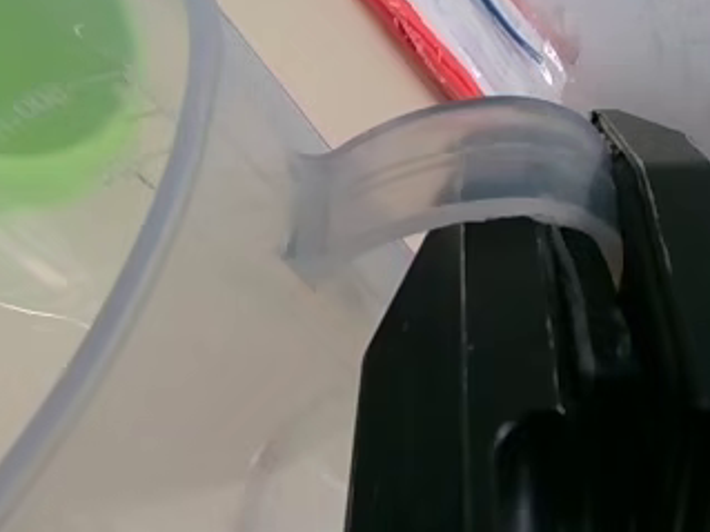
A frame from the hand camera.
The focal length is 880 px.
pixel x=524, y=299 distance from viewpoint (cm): 6.4
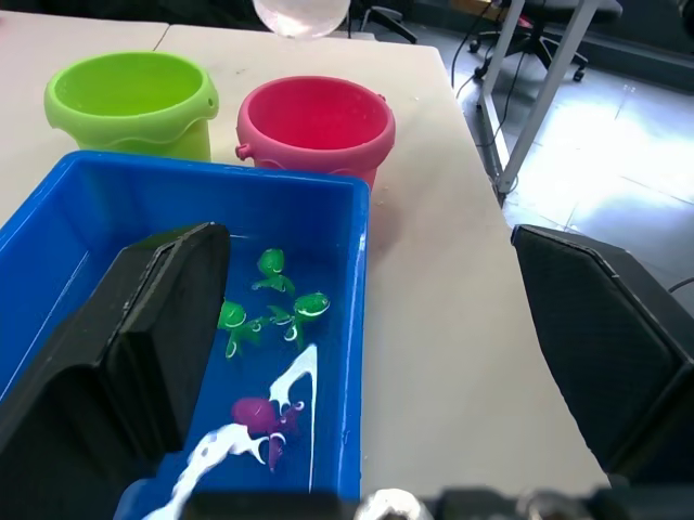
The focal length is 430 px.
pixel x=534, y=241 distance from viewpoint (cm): 9.1
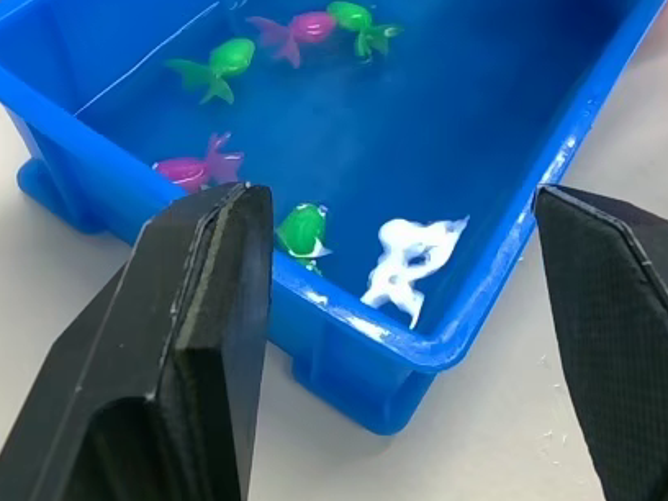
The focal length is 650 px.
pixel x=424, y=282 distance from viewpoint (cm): 23.6
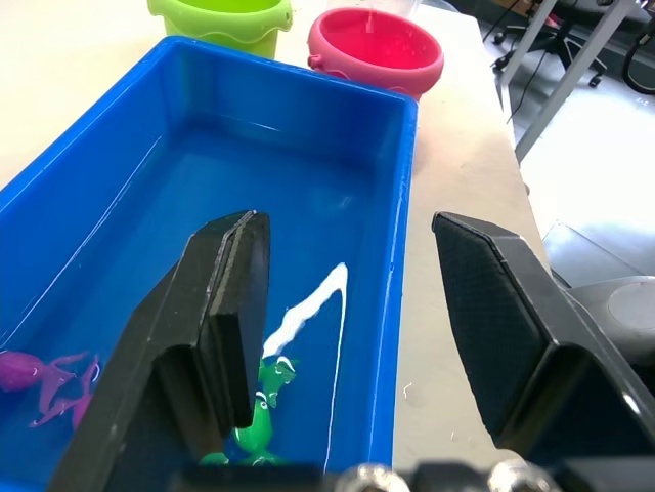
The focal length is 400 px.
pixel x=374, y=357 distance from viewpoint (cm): 16.6
